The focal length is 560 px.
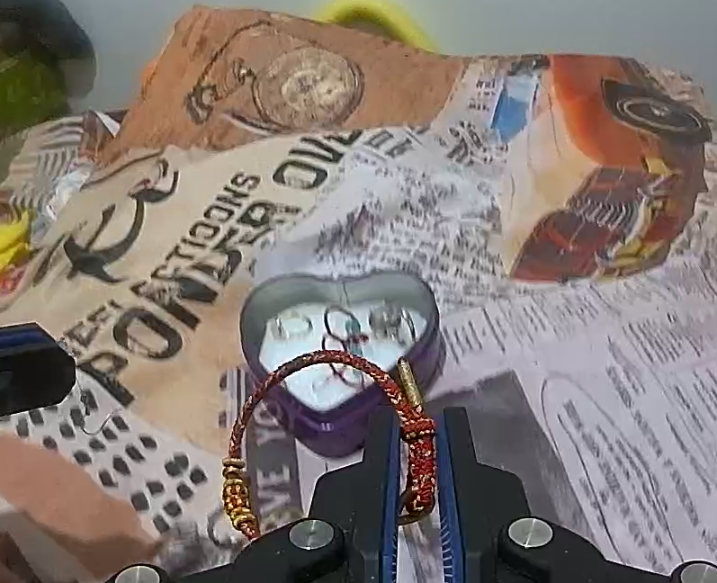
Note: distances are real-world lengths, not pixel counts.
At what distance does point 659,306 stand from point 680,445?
3.91 inches

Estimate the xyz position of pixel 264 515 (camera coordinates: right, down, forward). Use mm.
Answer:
(-42, 95, 222)

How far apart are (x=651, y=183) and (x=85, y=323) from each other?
0.47 m

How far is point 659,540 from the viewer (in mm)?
183

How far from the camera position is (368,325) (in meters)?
0.28

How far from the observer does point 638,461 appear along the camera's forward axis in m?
0.21

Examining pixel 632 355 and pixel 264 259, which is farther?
pixel 264 259

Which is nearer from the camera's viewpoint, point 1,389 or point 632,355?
point 1,389

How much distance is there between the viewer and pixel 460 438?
0.10 meters

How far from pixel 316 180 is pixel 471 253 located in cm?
12.9

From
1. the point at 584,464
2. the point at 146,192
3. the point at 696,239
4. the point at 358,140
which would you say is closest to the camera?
the point at 584,464

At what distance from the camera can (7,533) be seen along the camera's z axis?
7.18 inches

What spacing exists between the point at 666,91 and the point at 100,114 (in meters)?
0.97

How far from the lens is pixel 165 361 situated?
0.29 meters

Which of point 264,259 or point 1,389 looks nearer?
point 1,389

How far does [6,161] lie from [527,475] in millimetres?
1218

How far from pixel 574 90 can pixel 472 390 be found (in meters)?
0.50

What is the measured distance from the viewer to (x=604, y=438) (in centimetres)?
22.6

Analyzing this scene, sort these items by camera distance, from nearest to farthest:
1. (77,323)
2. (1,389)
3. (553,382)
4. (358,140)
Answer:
(1,389), (553,382), (77,323), (358,140)

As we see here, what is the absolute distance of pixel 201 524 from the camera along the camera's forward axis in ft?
0.72

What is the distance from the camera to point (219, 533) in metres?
0.22

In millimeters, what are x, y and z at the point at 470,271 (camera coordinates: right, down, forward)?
(70, -13, 347)

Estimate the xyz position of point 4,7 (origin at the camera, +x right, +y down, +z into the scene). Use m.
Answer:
(-1.038, -0.800, 1.203)
